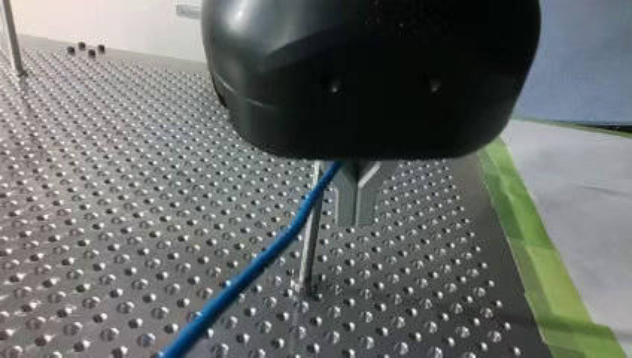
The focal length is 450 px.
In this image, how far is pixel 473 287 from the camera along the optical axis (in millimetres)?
318

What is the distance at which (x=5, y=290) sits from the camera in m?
0.261

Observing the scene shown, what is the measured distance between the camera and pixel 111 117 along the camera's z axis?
1.572 ft

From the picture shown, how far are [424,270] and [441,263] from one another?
0.019 metres

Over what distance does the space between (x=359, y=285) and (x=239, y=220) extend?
0.110m

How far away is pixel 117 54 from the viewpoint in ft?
2.177

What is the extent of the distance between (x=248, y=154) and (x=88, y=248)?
18.3 cm

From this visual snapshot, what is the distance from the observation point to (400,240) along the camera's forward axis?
0.355 metres

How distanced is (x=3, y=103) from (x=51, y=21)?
2.592 ft

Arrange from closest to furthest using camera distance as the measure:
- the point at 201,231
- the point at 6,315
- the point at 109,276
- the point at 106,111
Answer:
1. the point at 6,315
2. the point at 109,276
3. the point at 201,231
4. the point at 106,111

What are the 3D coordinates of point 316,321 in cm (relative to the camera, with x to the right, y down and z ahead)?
(-0.3, 7.8, 27.5)

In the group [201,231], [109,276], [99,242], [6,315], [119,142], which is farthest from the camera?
[119,142]

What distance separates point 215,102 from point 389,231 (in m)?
0.303

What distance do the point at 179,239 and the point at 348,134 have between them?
264mm

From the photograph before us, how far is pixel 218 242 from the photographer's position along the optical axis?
323 millimetres

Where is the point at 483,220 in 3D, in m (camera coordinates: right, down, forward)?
(0.143, 0.024, 0.399)

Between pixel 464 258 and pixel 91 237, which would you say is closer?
pixel 91 237

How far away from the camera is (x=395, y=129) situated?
85 mm

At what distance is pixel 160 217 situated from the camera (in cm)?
34.0

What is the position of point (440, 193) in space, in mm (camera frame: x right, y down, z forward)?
(113, 0, 430)

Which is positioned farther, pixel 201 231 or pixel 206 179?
pixel 206 179

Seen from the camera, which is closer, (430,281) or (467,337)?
(467,337)

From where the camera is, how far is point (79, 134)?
43.5 cm
